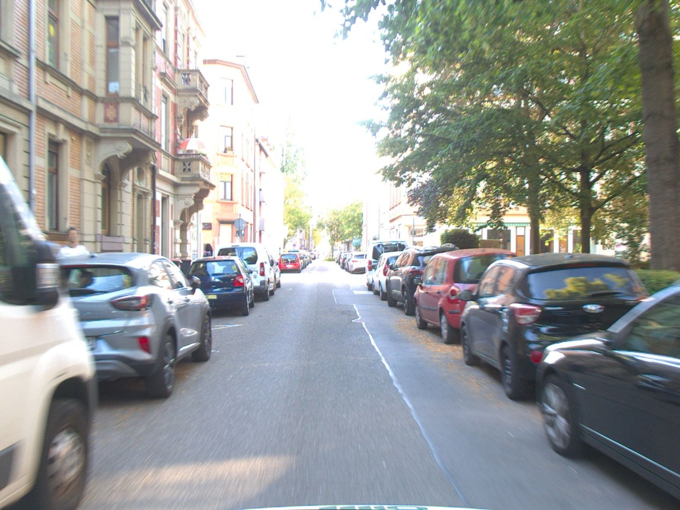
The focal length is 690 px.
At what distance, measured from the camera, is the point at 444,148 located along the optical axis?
2269 centimetres

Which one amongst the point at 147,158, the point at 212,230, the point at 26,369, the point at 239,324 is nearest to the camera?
the point at 26,369

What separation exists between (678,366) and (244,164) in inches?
1989

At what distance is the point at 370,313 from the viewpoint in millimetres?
17394

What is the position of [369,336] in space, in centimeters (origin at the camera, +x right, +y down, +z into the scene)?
(55, 144, 1270)

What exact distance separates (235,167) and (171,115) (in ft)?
73.1

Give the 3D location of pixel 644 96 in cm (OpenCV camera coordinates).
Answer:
(664, -329, 1496)

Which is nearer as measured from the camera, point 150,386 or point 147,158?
point 150,386

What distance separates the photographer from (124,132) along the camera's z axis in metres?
18.4

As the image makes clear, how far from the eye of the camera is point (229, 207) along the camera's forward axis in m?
49.5

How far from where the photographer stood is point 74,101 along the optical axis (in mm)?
17101

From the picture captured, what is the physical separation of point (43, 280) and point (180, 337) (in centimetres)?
333

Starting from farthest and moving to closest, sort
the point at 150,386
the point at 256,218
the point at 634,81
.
1. the point at 256,218
2. the point at 634,81
3. the point at 150,386

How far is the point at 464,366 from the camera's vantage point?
9.50m

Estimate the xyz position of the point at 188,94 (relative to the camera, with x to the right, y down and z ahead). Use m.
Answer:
(-6.30, -6.38, 28.58)

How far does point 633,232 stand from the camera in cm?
1858

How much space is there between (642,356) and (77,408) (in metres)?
3.46

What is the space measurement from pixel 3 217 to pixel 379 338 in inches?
371

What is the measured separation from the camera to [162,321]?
716cm

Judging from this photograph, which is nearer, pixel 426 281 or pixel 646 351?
pixel 646 351

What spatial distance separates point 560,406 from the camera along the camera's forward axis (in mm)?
5542

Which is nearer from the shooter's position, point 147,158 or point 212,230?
point 147,158

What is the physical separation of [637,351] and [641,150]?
12.4m
